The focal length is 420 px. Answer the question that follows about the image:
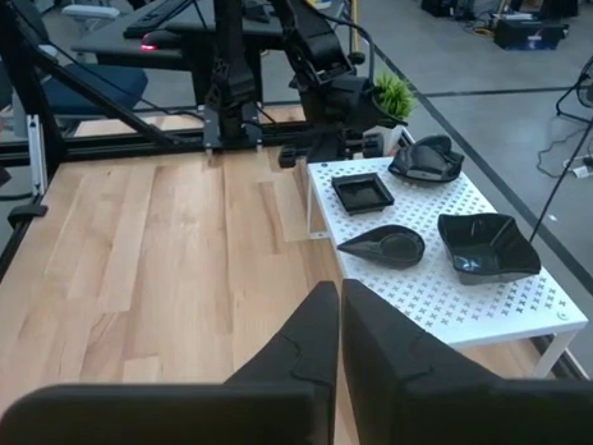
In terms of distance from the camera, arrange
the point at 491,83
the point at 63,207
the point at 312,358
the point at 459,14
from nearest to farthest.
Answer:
the point at 312,358 → the point at 63,207 → the point at 491,83 → the point at 459,14

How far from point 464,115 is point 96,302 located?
2.950 m

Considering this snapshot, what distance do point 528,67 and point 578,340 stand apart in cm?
297.4

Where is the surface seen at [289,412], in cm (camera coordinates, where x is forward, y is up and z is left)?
(3.4, -1.6, 0.1)

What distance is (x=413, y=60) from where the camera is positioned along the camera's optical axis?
3.766 m

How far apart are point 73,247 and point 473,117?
291.8 cm

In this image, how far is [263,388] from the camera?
0.115 ft

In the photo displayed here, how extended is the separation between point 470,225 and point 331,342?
418mm

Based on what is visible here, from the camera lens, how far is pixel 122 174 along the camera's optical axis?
0.822 m

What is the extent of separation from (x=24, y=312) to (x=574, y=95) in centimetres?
380.3

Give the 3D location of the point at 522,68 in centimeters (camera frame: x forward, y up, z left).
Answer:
(366.7, 138.1, -202.4)

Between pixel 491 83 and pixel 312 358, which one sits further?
pixel 491 83

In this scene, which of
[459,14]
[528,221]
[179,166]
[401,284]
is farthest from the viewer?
[459,14]

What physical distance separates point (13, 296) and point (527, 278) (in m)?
0.670

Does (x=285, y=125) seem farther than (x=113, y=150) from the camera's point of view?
Yes

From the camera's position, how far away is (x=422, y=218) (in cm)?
50.7

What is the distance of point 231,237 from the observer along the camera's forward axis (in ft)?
2.246

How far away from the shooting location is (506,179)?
2365 mm

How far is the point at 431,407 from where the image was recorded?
0.051 metres

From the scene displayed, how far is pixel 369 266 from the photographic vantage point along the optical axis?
44.8 centimetres

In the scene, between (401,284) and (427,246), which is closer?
(401,284)

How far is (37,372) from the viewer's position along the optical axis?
1.644ft

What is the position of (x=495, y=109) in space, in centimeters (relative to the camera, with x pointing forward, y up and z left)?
(303.7, 83.8, -147.3)
